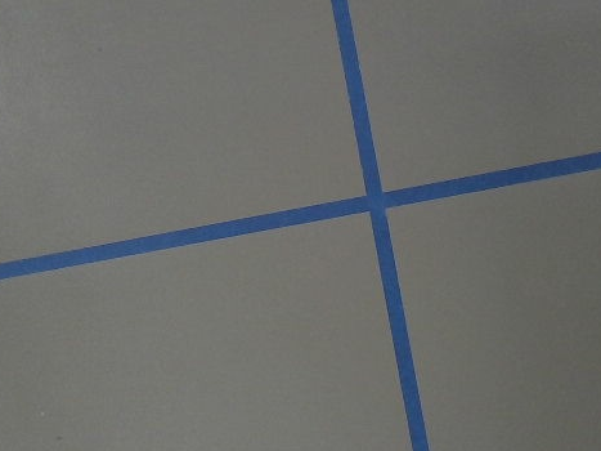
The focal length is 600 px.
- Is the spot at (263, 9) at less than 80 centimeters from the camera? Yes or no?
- yes
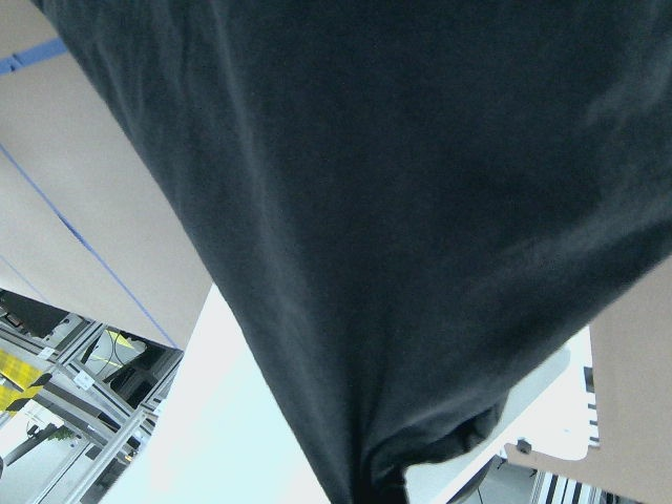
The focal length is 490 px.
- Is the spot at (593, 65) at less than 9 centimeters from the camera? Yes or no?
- no
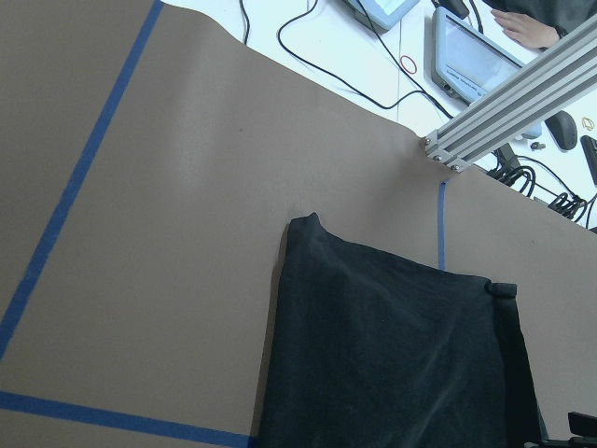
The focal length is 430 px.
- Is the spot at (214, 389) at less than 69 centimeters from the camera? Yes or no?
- yes
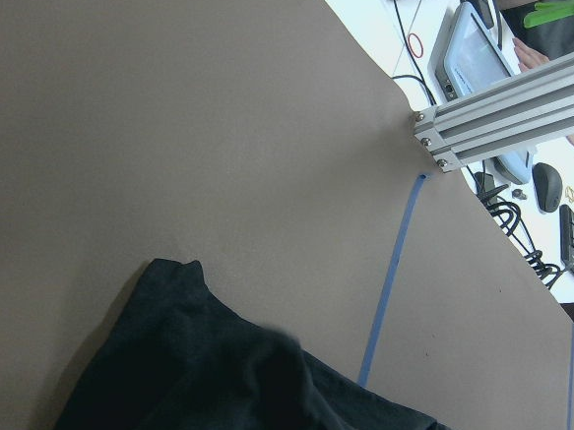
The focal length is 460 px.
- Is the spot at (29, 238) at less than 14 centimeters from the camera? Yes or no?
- no
